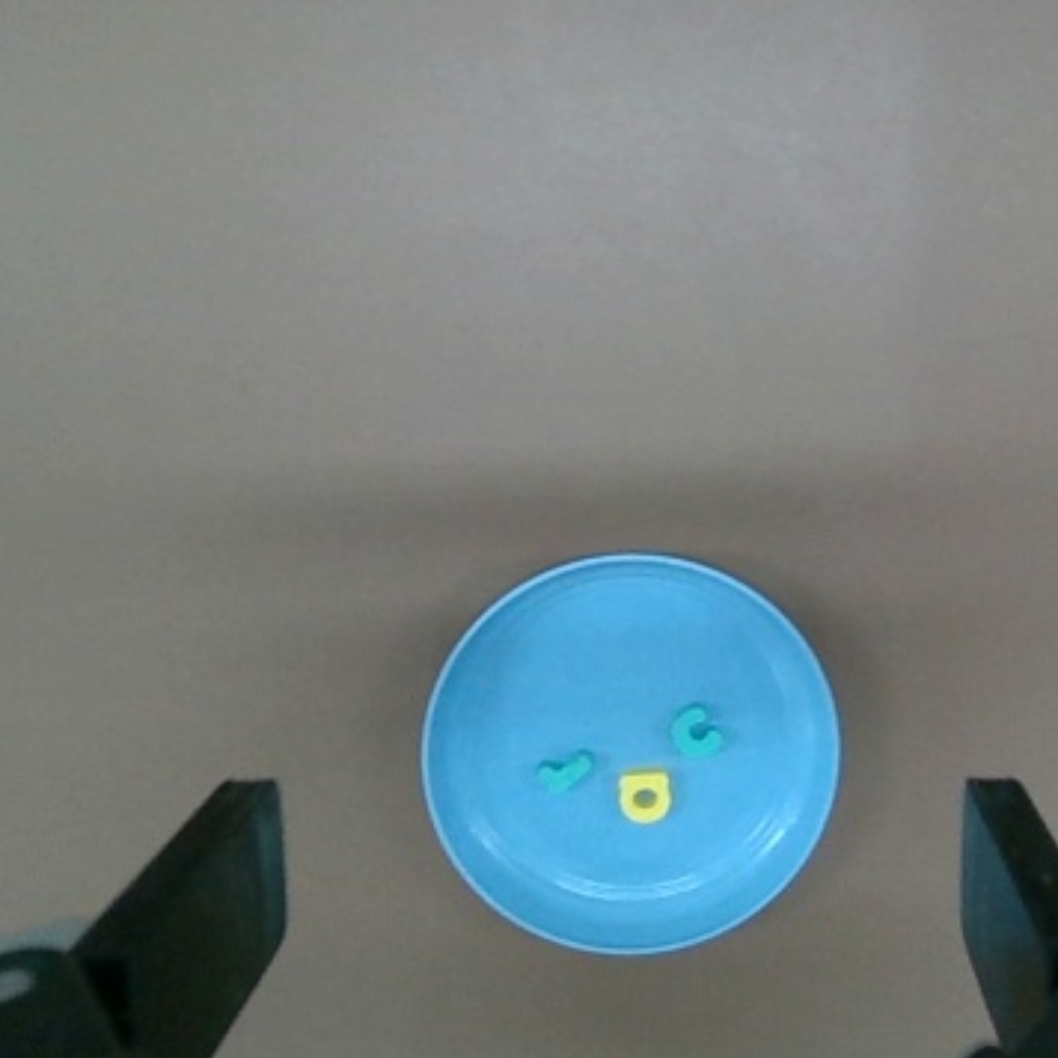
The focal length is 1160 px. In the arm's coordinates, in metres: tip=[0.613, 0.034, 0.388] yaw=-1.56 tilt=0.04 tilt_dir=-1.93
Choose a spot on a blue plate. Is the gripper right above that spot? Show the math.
Blue plate: at (634, 741)
Where the gripper would land: (646, 414)
Offset right in the image ≈ -0.010 m
Offset up in the image ≈ -0.161 m
Image right, in the arm's axes = (cos(yaw), sin(yaw)) = (cos(-1.56), sin(-1.56)) = (0.011, -1.000)
Image up, in the arm's axes = (-sin(yaw), cos(yaw)) = (1.000, 0.011)
Move = offset right · image right + offset up · image up = -0.010 · (0.011, -1.000) + (-0.161) · (1.000, 0.011) = (-0.161, 0.008) m
New position = tip + move = (0.613, 0.034) + (-0.161, 0.008) = (0.452, 0.042) m
Length of the move = √((-0.161)² + 0.008²) = 0.161 m
Lined up (within 0.02 m)? 0.161 ≥ 0.02, so no
